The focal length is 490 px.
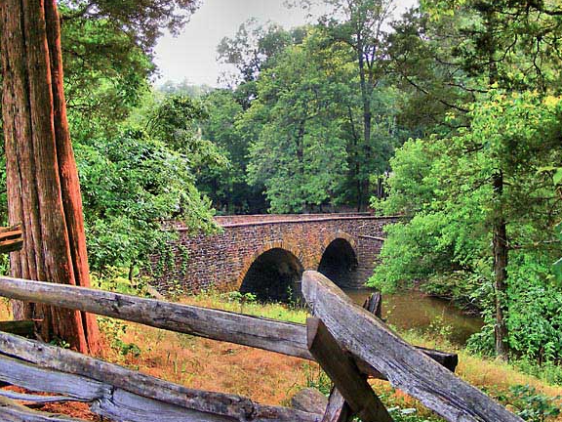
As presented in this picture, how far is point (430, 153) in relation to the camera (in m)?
12.9

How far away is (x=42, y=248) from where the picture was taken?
12.1ft

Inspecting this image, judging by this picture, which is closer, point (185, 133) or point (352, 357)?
point (352, 357)

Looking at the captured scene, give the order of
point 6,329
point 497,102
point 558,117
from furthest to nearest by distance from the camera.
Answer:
point 497,102, point 558,117, point 6,329

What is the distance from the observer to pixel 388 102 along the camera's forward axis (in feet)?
102

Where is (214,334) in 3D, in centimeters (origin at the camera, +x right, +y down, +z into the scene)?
(-27, 51, 201)

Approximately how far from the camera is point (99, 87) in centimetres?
763

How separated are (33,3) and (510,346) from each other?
994 cm

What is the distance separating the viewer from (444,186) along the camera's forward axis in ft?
39.4

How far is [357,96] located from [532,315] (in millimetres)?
22897

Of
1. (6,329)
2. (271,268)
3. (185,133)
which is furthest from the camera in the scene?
(271,268)

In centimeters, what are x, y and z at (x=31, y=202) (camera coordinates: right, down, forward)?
(-186, -6, 368)

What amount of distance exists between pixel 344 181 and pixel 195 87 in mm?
44242

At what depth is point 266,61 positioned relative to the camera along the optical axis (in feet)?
123

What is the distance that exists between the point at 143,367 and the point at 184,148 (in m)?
6.53

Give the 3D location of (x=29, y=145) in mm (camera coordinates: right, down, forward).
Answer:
(-1869, -490, 3655)

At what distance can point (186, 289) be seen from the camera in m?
14.8

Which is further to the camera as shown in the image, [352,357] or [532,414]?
[532,414]

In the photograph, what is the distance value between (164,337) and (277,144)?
2550 centimetres

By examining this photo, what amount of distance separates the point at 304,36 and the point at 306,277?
120ft

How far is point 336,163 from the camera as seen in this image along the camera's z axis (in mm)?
30240

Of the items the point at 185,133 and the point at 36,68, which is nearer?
the point at 36,68

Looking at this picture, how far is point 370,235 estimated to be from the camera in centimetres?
2521
